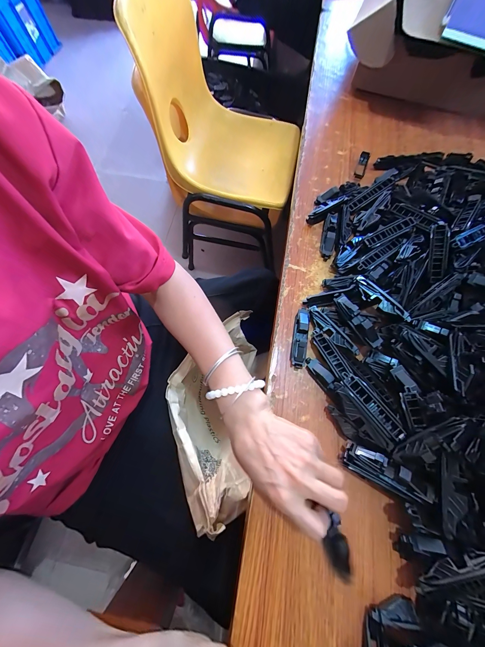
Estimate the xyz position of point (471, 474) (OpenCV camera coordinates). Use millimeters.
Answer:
(208, 137, 217)

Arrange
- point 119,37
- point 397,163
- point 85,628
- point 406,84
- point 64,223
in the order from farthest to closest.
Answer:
point 119,37
point 406,84
point 397,163
point 85,628
point 64,223

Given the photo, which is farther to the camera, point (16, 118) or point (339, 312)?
point (339, 312)

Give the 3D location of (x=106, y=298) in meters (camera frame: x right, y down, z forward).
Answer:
(-0.148, -0.028, 0.262)

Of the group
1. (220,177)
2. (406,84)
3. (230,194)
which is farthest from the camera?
(220,177)

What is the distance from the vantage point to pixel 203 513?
1.096 feet

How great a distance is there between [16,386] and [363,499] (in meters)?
0.344

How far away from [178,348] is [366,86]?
627mm

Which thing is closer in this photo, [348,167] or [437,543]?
[437,543]

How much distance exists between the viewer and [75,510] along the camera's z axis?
1.186 feet

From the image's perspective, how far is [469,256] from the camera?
30.4cm

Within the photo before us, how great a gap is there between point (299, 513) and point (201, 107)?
904 millimetres

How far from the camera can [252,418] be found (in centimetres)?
24.1

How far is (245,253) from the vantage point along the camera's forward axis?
32.29 inches

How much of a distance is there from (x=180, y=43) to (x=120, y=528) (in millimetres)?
990

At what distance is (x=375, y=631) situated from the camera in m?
0.218

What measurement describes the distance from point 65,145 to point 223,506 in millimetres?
440

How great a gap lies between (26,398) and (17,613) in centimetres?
19.6

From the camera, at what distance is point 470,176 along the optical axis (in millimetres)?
388

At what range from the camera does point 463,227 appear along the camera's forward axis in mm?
320

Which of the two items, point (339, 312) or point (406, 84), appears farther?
point (406, 84)

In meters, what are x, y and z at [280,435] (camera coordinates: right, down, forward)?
(0.037, 0.108, 0.232)

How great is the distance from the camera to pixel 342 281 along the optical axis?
327mm
